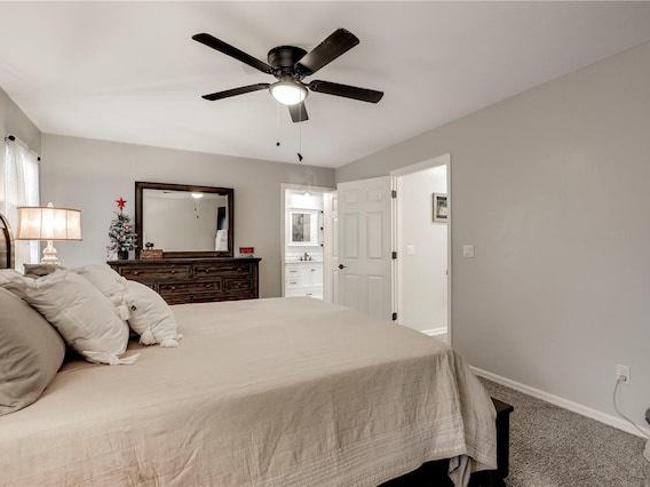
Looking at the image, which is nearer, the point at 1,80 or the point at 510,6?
the point at 510,6

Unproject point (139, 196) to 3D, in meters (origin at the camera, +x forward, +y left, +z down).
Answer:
(4.08, 2.25, -0.58)

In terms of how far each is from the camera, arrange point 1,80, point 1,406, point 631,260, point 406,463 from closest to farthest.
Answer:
point 1,406, point 406,463, point 631,260, point 1,80

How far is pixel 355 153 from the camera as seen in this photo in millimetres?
4571

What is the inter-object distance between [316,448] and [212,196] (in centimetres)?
388

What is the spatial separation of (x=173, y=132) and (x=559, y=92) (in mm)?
3617

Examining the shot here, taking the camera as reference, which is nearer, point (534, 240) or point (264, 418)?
point (264, 418)

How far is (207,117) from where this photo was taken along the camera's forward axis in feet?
10.7

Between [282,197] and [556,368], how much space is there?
3.80 meters

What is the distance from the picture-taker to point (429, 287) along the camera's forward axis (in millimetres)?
4390

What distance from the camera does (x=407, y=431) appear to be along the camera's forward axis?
134 centimetres

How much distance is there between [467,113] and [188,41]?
2448mm

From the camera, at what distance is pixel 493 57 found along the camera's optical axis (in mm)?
2209

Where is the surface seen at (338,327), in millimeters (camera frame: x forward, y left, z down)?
(1895, -76, 476)

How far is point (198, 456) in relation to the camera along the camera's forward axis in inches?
39.0

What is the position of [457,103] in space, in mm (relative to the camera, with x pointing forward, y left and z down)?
(2931, -1168, -1238)

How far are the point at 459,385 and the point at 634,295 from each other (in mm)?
1499

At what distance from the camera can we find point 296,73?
6.98ft

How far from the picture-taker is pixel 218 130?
3.64 meters

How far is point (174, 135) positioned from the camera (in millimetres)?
3798

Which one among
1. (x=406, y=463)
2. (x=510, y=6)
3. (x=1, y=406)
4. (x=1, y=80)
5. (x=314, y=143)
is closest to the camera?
(x=1, y=406)

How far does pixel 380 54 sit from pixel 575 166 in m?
1.61
